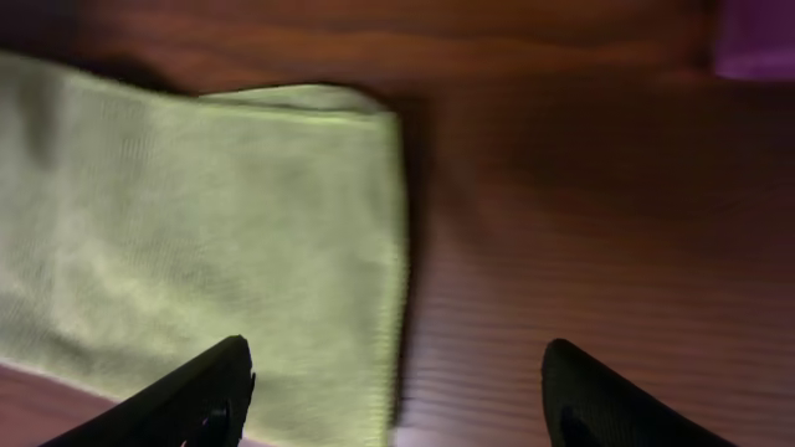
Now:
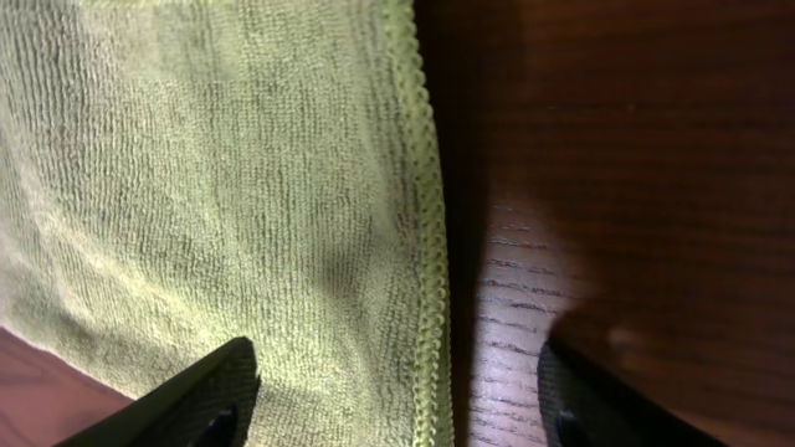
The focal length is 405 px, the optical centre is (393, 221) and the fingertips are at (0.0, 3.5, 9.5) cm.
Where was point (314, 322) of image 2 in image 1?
[307, 322]
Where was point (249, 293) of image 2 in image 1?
[254, 305]
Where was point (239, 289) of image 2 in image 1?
[246, 302]
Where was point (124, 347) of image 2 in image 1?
[122, 358]
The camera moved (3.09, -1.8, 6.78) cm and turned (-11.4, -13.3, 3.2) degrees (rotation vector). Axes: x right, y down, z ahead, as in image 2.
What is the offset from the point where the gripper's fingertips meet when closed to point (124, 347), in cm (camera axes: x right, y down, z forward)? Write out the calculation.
In image 1: (122, 358)
Lens distortion: small
Without the rotation = (122, 358) rotated by (11.4, 13.3, -3.2) degrees = (255, 273)
Disparity in x = 255 - 124 = 131 px
Pixels from centre = 255 - 393 = -138 px
Depth = (focal length * move right - pixels from centre * move ahead) / disparity = (405 * 3.09 - (-138) * 6.78) / 131 = (1251.45 - (-935.64)) / 131 = 2187.09 / 131 = 16.7 cm
Right of the camera: about -11.3 cm
Down from the camera: about 5.2 cm
From the fingertips = (right, down, depth) - fingertips = (-11.3, 5.2, 16.7) - (0.0, 3.5, 9.5) = (-11.3, 1.7, 7.2) cm
Between the fingers? no
